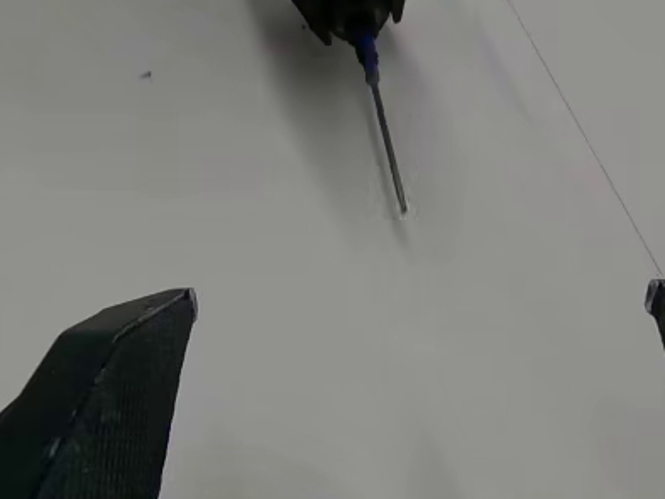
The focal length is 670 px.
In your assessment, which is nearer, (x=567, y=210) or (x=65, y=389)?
(x=65, y=389)

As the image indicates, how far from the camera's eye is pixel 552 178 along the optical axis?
1.149 ft

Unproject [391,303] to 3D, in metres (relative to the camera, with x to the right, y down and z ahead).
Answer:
(0.026, 0.023, 0.290)

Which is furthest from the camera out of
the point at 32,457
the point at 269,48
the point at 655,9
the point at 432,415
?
the point at 655,9

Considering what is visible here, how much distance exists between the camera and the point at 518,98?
0.369m

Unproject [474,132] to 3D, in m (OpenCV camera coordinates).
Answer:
(0.075, -0.061, 0.348)

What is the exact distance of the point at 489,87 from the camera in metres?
0.366

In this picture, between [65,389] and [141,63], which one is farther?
[141,63]

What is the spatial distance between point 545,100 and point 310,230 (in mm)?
172

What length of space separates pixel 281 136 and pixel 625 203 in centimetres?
19.2

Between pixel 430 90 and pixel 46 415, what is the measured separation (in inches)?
12.35

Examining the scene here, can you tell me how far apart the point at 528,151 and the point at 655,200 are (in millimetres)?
81

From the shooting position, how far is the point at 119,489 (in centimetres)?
7.3

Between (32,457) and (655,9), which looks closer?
(32,457)

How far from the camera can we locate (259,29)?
0.335 metres

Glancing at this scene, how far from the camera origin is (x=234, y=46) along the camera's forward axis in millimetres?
326

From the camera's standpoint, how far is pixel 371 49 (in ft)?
1.029

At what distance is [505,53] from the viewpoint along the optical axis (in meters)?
0.382

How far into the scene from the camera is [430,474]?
258mm

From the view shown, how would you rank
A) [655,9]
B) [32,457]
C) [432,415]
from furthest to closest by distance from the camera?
[655,9], [432,415], [32,457]

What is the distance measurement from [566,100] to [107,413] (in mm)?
364

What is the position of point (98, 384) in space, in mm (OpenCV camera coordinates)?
(-24, 14, 68)

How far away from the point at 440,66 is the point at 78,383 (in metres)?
0.325
